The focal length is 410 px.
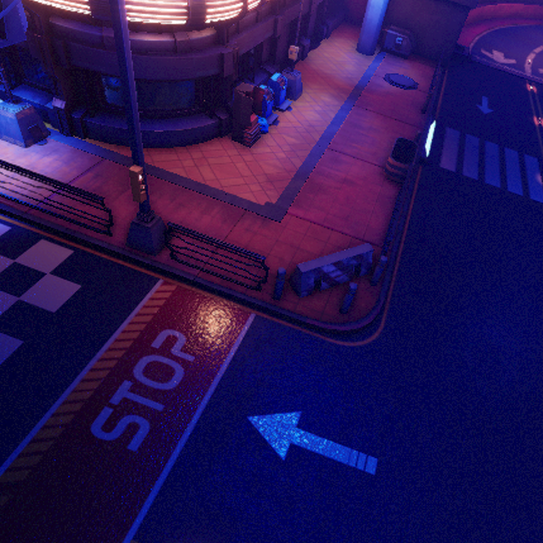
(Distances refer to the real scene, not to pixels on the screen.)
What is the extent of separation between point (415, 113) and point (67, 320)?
18.9m

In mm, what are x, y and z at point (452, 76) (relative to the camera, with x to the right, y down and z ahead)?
(12281, -13074, 26508)

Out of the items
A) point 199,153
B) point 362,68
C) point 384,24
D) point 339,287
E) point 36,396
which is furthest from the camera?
point 384,24

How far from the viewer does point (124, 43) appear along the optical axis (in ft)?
26.8

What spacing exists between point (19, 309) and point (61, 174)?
16.7 feet

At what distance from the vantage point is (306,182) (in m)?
14.9

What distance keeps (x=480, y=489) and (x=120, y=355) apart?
8.43m

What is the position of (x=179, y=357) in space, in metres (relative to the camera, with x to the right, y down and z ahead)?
(-2.05, 2.00, 9.59)

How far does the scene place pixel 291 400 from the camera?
29.8ft

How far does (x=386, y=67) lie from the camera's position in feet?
81.7

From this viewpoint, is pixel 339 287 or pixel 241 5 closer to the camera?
pixel 339 287

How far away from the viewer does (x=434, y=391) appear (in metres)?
9.58

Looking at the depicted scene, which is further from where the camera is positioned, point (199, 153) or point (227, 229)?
point (199, 153)

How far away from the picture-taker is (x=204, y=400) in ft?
29.2

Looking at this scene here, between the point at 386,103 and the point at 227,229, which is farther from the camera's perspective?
the point at 386,103

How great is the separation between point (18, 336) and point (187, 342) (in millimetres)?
3532

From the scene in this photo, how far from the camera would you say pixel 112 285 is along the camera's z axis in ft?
35.6

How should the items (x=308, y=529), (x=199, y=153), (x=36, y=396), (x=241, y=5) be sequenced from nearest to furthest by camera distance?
1. (x=308, y=529)
2. (x=36, y=396)
3. (x=241, y=5)
4. (x=199, y=153)

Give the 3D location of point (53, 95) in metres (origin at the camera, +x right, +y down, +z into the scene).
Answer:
(-6.71, -5.50, 14.12)

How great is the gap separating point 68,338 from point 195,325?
8.87ft

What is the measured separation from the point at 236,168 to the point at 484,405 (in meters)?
11.0

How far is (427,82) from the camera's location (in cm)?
2426

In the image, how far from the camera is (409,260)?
13.0 metres
